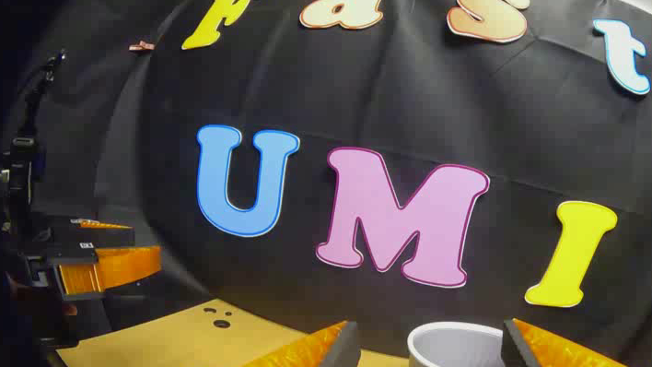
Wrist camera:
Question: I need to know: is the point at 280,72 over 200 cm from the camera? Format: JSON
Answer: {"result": false}

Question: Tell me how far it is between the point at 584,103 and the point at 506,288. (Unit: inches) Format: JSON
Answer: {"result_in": 21.4}

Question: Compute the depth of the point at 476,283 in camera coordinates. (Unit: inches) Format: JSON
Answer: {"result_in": 22.9}

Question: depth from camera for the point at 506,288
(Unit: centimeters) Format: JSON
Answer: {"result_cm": 55.1}

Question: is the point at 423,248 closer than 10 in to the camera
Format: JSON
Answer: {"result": false}

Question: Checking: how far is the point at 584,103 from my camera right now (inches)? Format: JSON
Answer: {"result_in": 18.1}

